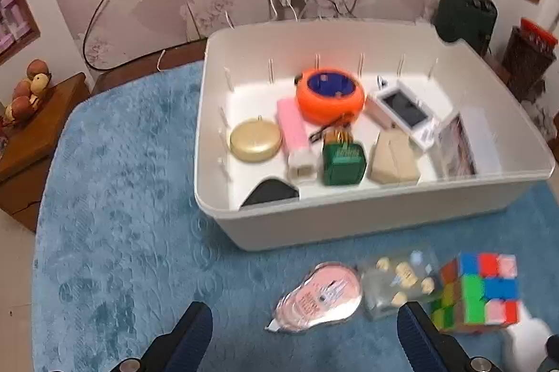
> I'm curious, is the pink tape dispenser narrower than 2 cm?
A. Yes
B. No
B.
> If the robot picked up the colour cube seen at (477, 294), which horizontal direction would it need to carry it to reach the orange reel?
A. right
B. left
B.
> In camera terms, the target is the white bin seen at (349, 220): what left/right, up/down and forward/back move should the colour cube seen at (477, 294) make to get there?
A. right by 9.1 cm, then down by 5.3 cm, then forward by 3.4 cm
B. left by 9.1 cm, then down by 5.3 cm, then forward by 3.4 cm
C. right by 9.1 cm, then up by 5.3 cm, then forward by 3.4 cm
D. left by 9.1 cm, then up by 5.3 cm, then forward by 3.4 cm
D.
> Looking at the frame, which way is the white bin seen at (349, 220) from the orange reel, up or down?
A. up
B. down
B.
